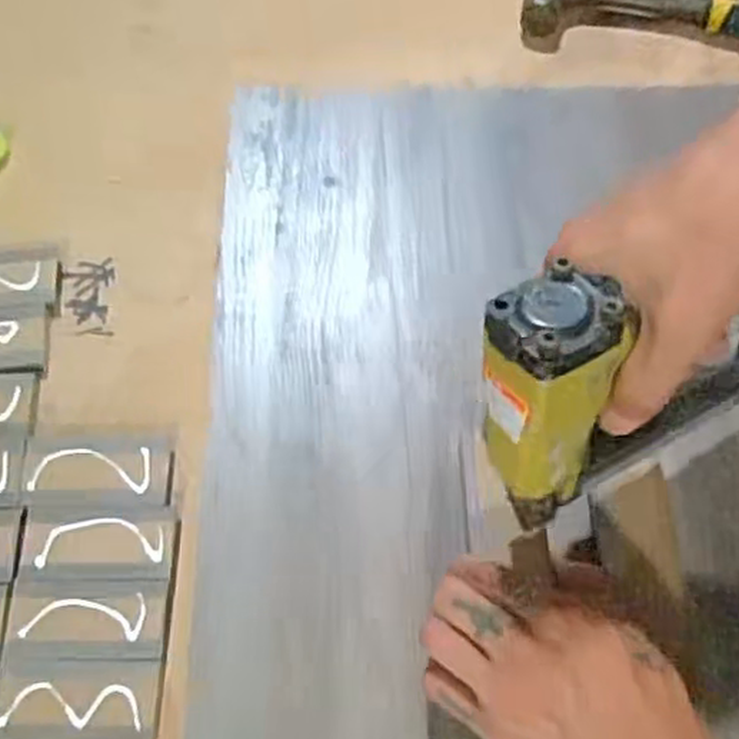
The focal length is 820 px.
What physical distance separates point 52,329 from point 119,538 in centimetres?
14.3

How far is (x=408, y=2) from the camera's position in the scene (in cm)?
65.3

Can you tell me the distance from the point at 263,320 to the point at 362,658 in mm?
209

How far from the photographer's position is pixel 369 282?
518 mm

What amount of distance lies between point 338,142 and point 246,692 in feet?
1.157

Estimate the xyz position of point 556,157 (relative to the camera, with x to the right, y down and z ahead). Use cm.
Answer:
(12.4, -13.9, 54.8)

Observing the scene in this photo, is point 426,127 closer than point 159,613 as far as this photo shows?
No

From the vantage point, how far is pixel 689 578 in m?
0.421

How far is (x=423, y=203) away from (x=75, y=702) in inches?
13.95

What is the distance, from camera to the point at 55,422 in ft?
1.549

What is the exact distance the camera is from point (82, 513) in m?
0.443

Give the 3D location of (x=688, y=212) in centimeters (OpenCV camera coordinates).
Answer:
(11.1, -5.5, 28.7)

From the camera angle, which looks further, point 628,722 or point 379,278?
point 379,278

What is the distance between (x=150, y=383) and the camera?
1.594 feet

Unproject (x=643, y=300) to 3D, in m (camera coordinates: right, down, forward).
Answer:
(0.101, -0.025, 0.302)

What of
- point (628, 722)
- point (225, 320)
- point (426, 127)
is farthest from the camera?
point (426, 127)

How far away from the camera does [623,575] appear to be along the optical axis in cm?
42.2

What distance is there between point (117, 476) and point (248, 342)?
0.110 meters

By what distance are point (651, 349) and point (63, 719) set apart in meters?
0.323

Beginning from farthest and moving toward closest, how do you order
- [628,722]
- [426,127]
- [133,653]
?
1. [426,127]
2. [133,653]
3. [628,722]

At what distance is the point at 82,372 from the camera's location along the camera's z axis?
490 millimetres

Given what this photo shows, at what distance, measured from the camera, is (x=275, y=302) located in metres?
0.510

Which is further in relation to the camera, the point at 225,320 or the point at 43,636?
the point at 225,320
